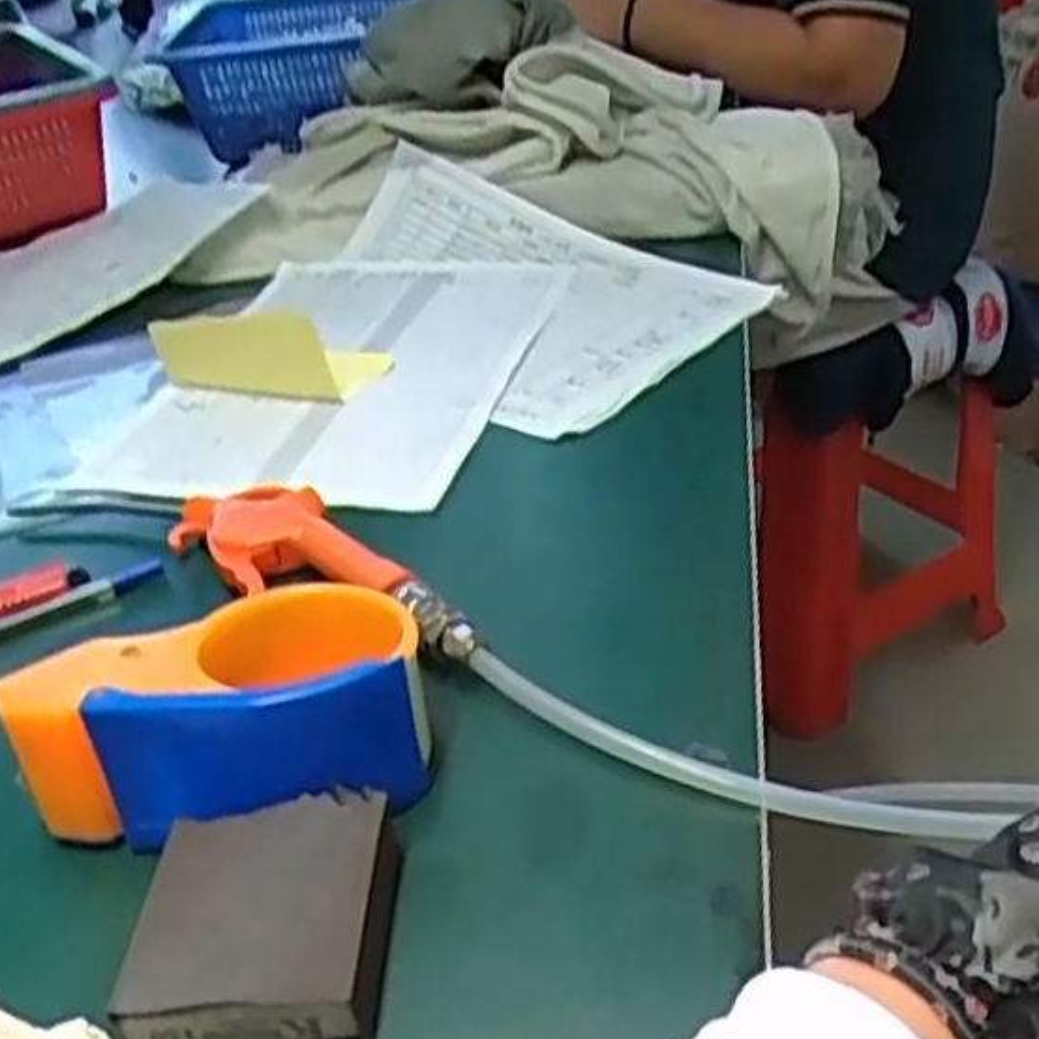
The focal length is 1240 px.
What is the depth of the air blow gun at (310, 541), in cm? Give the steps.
Endpoints: (168, 540), (476, 637)
Physical span ≈ 13.7 cm
Span in the image = √((476 - 168)² + (637 - 540)²) = 323 px
Distance from the camera = focal length × physical span / span in the image = 1240 × 13.7 / 323 = 52.6 cm
